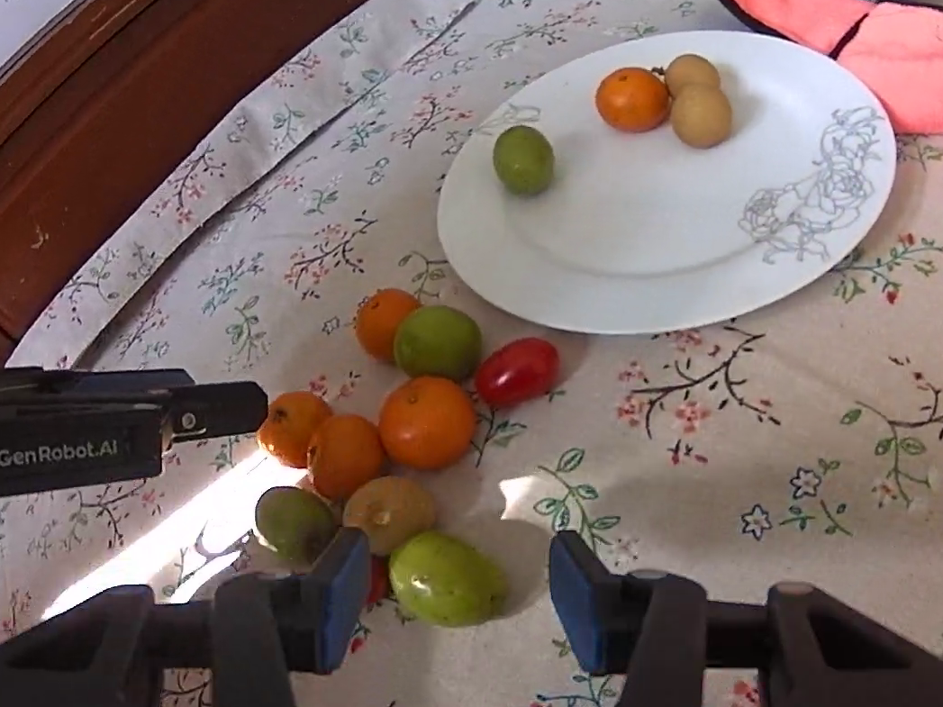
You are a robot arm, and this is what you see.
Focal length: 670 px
Edge to edge, the green fruit @ [445, 584] spans 4 centimeters.
The distance separating the brown round fruit @ [700, 116] and the green fruit @ [445, 584] is roughly 21 centimeters.
